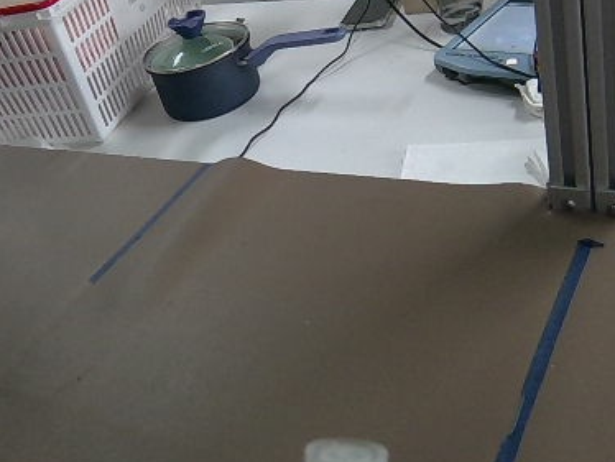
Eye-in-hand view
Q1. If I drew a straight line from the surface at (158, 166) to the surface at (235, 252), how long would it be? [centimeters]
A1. 21.4 centimeters

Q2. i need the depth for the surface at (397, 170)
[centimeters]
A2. 89.5 centimeters

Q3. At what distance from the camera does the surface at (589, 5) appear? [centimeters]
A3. 48.5 centimeters

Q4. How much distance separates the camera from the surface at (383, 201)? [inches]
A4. 26.7 inches

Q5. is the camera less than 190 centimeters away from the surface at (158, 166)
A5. Yes

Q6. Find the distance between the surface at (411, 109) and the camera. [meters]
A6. 1.000 meters

